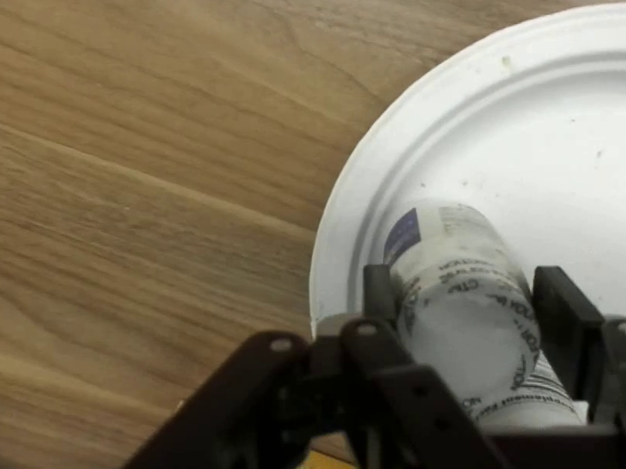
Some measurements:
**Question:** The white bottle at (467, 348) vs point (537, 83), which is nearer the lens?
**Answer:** The white bottle at (467, 348) is nearer.

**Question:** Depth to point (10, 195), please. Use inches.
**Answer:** Estimated at 9.8 in.

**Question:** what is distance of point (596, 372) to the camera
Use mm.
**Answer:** The depth is 122 mm.

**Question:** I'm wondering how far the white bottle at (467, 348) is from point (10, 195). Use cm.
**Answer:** Estimated: 20.0 cm.

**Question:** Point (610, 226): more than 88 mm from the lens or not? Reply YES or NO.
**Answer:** YES

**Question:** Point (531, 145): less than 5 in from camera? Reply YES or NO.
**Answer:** NO

